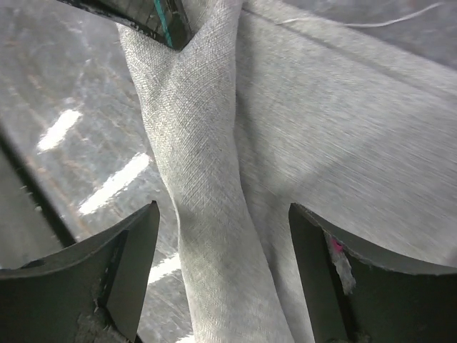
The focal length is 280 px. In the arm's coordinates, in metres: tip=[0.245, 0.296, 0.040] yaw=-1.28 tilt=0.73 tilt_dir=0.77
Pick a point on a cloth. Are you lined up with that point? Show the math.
Cloth: at (268, 116)
Going straight down, the gripper lands at: (223, 211)
Gap right in the picture ≈ 0.016 m
Gap up in the picture ≈ 0.050 m
Picture right, in the arm's axes = (cos(yaw), sin(yaw)) = (cos(-1.28), sin(-1.28)) = (0.287, -0.958)
Picture up, in the arm's axes = (-sin(yaw), cos(yaw)) = (0.958, 0.287)
Move = gap right × picture right + gap up × picture up = 0.016 × (0.287, -0.958) + 0.050 × (0.958, 0.287) = (0.052, -0.001) m
Target = tip + move = (0.245, 0.296) + (0.052, -0.001) = (0.297, 0.295) m
Length of the move = √(0.052² + (-0.001)²) = 0.052 m
Lined up (within 0.02 m)? 0.052 ≥ 0.02, so no
